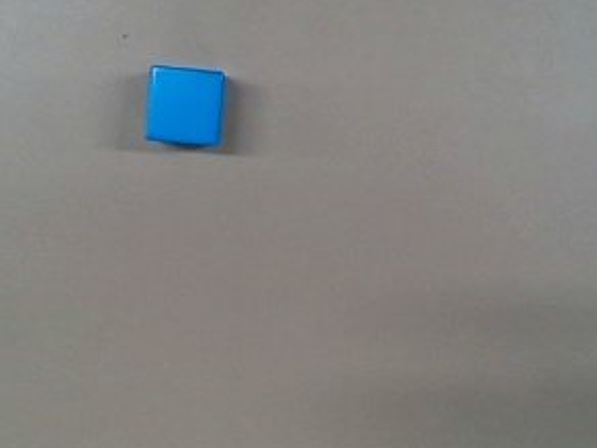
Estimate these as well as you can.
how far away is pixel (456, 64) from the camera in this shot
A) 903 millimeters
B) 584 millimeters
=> B
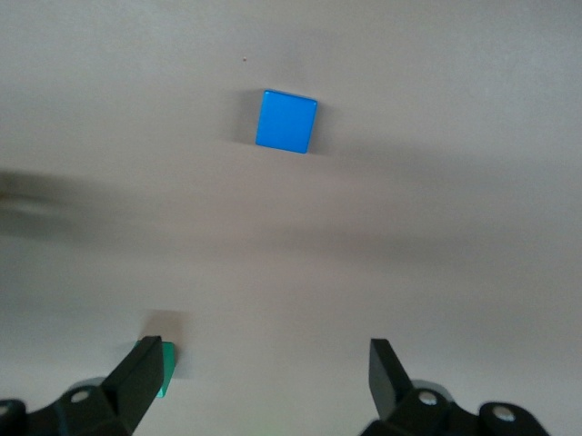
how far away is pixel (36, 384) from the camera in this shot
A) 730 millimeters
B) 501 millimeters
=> B
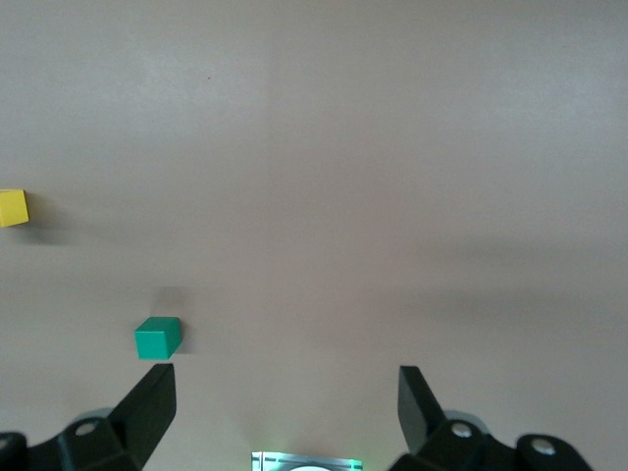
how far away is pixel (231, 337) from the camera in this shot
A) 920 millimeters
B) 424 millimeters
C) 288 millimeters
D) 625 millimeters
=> D
